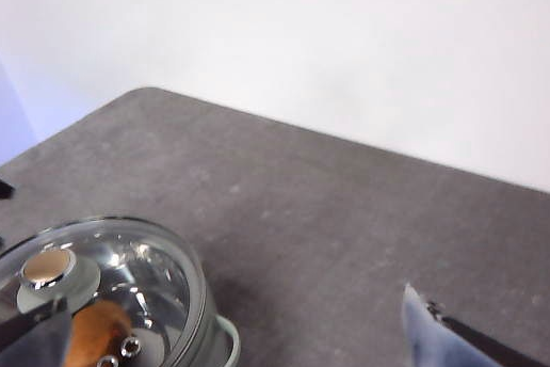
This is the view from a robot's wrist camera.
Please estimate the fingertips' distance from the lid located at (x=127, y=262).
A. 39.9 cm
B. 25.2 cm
A
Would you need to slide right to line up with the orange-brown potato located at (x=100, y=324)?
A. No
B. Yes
A
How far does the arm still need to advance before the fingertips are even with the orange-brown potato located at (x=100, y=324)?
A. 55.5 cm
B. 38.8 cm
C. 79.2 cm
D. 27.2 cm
D
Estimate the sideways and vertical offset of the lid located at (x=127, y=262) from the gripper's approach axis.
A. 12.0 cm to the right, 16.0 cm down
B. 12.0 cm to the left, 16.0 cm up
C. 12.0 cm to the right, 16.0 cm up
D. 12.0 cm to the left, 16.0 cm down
D
